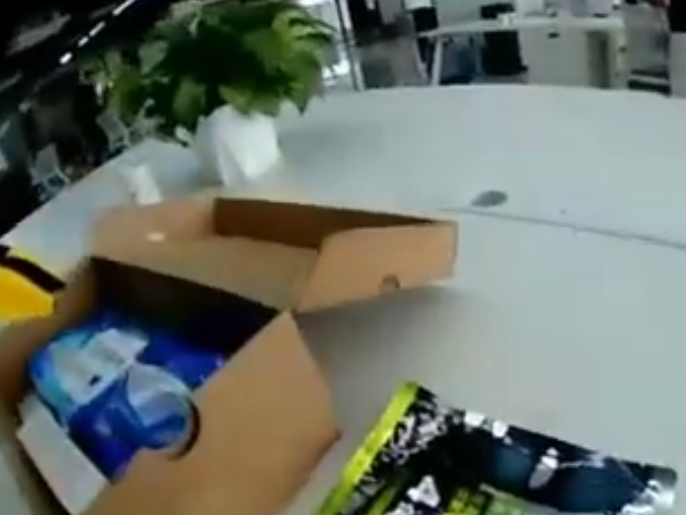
The potted plant at 223,73 has a depth from the camera of 0.66 metres.
Taking depth into account, the potted plant at 223,73 and point 280,43 are 0.09 metres apart.
Along the camera's viewing axis, point 217,270 is 0.32 metres out.
The camera's distance to point 520,70 is greater than its distance to point 163,30 by 3.72 metres.
Of point 367,486 and point 280,43, the camera is farther from point 280,43.
